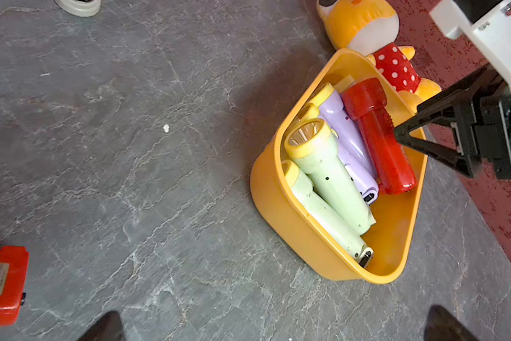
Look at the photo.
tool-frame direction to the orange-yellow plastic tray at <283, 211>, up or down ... down
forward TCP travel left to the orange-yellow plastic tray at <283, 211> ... 16.3 centimeters
